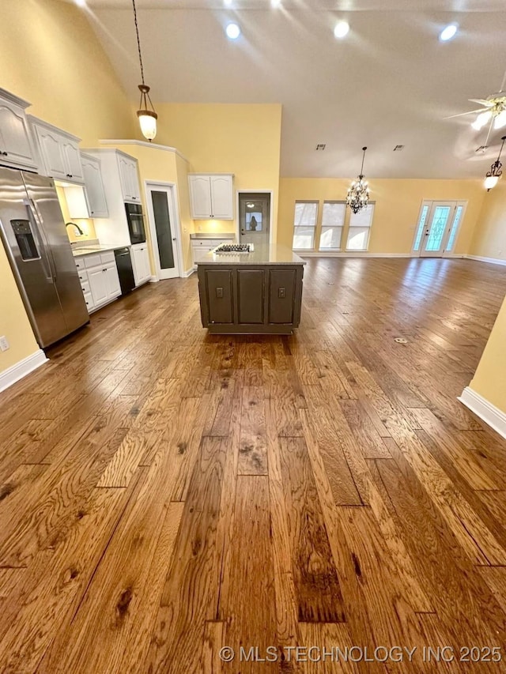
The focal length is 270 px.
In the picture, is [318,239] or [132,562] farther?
[318,239]

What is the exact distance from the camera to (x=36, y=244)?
260cm

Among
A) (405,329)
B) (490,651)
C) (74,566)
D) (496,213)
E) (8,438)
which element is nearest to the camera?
(490,651)

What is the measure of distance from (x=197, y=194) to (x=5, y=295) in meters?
5.29

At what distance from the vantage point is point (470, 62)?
5289 mm

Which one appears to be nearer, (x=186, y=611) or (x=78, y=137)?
(x=186, y=611)

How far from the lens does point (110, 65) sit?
5.10 metres

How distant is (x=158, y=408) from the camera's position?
2.00 m

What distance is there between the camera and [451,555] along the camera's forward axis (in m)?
1.11

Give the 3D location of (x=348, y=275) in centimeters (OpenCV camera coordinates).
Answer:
(252, -163, 708)

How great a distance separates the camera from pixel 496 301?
4789 millimetres

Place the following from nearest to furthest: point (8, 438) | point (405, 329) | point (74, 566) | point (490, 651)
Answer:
point (490, 651), point (74, 566), point (8, 438), point (405, 329)

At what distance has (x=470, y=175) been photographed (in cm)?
956

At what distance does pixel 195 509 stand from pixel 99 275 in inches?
154

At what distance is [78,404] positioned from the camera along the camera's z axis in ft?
6.73

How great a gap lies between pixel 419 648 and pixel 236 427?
47.8 inches

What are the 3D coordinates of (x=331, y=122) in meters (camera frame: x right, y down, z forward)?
(2.02, -5.51, 6.88)

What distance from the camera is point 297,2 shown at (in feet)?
13.4

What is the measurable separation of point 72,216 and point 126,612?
16.7 feet

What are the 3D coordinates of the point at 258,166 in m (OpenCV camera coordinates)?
(0.12, -4.07, 6.38)

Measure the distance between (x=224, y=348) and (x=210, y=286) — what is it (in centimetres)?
74

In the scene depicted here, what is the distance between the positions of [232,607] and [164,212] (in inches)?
251

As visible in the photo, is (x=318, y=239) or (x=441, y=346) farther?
(x=318, y=239)
